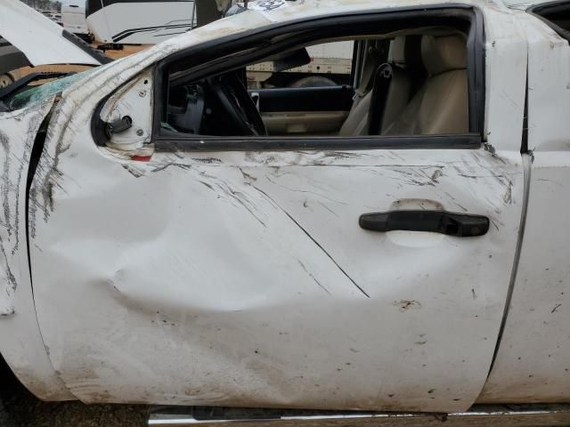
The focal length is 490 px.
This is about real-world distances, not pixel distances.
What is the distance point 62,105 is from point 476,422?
5.87 ft

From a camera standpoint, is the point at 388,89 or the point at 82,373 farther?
the point at 388,89

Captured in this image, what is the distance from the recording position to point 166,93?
1.61m

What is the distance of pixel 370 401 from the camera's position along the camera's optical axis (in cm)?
169

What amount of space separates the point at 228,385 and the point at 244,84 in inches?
72.3

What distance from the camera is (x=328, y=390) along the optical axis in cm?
166

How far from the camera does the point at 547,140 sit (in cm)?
151

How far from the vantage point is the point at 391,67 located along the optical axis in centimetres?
276

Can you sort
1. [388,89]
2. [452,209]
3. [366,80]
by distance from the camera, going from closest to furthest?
[452,209] → [388,89] → [366,80]

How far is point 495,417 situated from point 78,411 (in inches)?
70.5

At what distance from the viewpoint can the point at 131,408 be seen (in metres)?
2.31

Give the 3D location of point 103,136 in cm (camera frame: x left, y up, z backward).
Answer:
(57, 24, -155)

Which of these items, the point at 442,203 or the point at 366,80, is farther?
the point at 366,80

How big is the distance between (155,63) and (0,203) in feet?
2.14

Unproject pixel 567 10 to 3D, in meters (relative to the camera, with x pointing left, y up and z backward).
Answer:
(-1.03, 0.74, -1.79)

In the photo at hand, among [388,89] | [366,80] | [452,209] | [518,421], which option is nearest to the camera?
[452,209]

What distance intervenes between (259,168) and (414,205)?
19.2 inches

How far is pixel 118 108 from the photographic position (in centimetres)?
156

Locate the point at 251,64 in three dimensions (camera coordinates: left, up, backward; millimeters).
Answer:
(120, 536, -1770)

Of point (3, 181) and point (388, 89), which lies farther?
point (388, 89)

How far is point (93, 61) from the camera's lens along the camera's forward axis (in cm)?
256

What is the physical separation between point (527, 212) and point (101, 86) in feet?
4.54

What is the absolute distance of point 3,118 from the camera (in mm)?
1579
